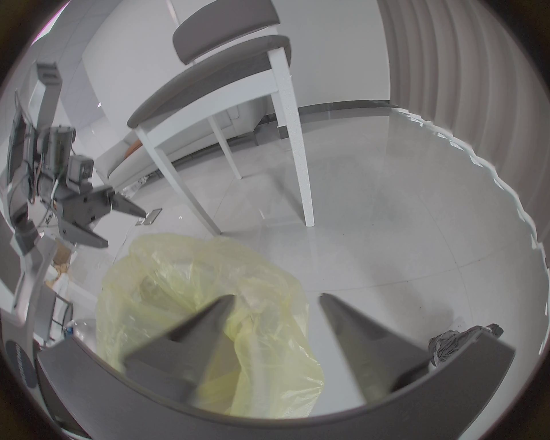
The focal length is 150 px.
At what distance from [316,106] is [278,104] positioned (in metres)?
0.859

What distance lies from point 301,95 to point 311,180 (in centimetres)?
143.5

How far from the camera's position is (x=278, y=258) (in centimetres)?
40.5

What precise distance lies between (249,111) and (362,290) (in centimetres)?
113.2

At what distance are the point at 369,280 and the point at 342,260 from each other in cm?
8.1

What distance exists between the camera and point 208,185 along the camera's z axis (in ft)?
2.802

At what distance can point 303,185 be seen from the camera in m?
0.342

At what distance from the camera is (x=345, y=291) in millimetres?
297

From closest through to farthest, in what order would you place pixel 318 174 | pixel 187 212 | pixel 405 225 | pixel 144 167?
pixel 405 225
pixel 318 174
pixel 187 212
pixel 144 167

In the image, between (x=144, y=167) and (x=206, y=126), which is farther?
(x=144, y=167)

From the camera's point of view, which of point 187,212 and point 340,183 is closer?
point 340,183

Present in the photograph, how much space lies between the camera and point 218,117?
2.979ft

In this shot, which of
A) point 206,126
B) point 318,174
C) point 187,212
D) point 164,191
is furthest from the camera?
point 164,191

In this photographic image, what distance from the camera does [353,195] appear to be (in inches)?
18.94

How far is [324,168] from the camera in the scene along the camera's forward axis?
636 mm

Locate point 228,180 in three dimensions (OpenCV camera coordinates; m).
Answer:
(-0.269, -0.232, 0.825)

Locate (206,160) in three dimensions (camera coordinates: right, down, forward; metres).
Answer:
(-0.646, -0.564, 1.270)

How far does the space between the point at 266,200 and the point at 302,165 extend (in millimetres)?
304

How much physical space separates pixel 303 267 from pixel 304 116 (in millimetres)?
1689

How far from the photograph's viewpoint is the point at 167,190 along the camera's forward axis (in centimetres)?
107.8

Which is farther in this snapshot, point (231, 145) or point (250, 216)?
point (231, 145)

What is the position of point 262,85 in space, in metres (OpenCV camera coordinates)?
(-0.020, -0.226, 0.197)

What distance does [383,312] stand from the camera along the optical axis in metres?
0.239
